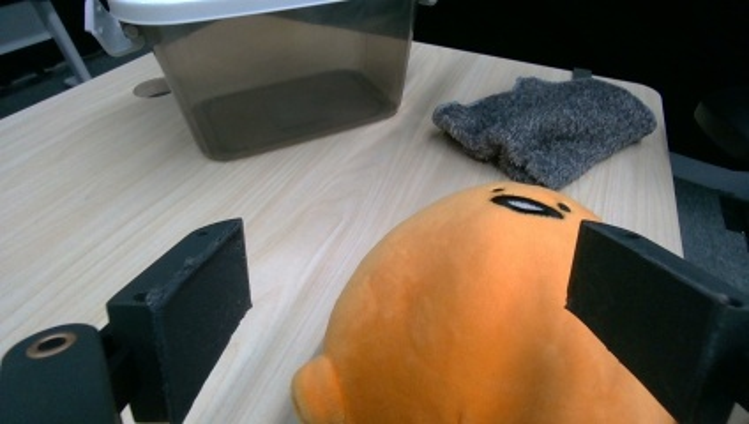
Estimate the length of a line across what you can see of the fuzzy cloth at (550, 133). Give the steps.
Physical size ≈ 18.5 cm
Opposite edges: (449, 133), (649, 133)
Apparent size = 649 - 449 = 200 px
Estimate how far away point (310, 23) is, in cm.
27.7
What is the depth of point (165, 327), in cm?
6.3
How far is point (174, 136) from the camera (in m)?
0.358
